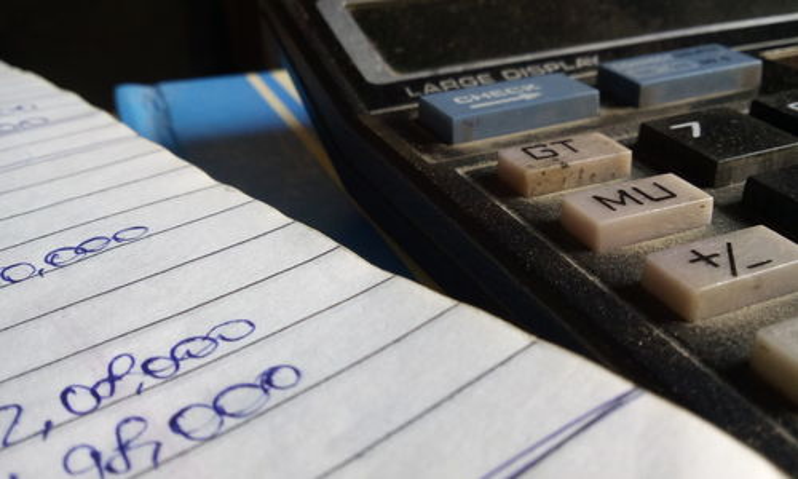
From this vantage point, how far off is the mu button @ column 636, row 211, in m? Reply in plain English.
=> The mu button @ column 636, row 211 lies at roughly 0.099 m from the camera.
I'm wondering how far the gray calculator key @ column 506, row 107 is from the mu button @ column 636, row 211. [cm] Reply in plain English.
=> distance from the mu button @ column 636, row 211 to the gray calculator key @ column 506, row 107 is roughly 2.5 cm
